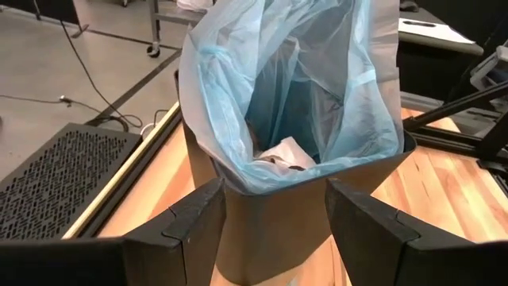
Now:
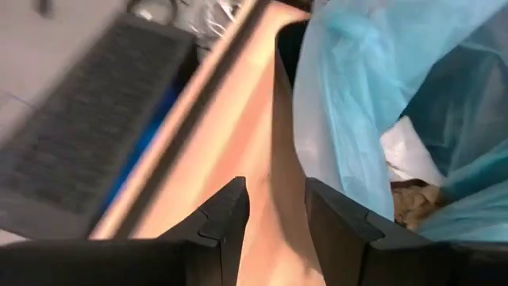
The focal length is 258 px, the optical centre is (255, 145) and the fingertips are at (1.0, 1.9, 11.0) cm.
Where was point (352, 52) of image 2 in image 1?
[212, 59]
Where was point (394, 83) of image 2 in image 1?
[241, 75]
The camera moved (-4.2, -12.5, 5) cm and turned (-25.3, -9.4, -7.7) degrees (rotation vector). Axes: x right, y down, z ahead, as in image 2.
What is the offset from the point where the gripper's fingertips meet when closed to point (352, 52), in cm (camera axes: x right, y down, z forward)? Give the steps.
In image 1: (212, 59)
Lens distortion: small
Without the rotation = (212, 59) rotated by (25.3, 9.4, 7.7) degrees = (273, -103)
Disparity in y = -103 − 52 = -155 px
Pixels from centre = -103 − 145 = -248 px
Depth = (focal length × move down − pixels from centre × move ahead) / disparity = (258 × (-12.5) − (-248) × 5) / (-155) = (-3225 − (-1240)) / (-155) = -1985 / (-155) = 12.8 cm
Right of the camera = (x − centre x) × depth / focal length = (352 − 255) × 12.8 / 258 = 4.8 cm
Down from the camera = (y − centre y) × depth / focal length = (52 − 145) × 12.8 / 258 = -4.6 cm
From the fingertips = (right, down, depth) − fingertips = (4.8, -4.6, 12.8) − (1.0, 1.9, 11.0) = (3.8, -6.5, 1.8) cm
Between the fingers? no
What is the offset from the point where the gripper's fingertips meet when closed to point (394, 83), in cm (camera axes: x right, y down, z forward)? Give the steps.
In image 1: (241, 75)
Lens distortion: small
Without the rotation = (241, 75) rotated by (25.3, 9.4, 7.7) degrees = (308, -75)
Disparity in y = -75 − 83 = -158 px
Pixels from centre = -75 − 145 = -220 px
Depth = (focal length × move down − pixels from centre × move ahead) / disparity = (258 × (-12.5) − (-220) × 5) / (-158) = (-3225 − (-1100)) / (-158) = -2125 / (-158) = 13.4 cm
Right of the camera = (x − centre x) × depth / focal length = (394 − 255) × 13.4 / 258 = 7.2 cm
Down from the camera = (y − centre y) × depth / focal length = (83 − 145) × 13.4 / 258 = -3.2 cm
From the fingertips = (right, down, depth) − fingertips = (7.2, -3.2, 13.4) − (1.0, 1.9, 11.0) = (6.2, -5.1, 2.4) cm
Between the fingers? no
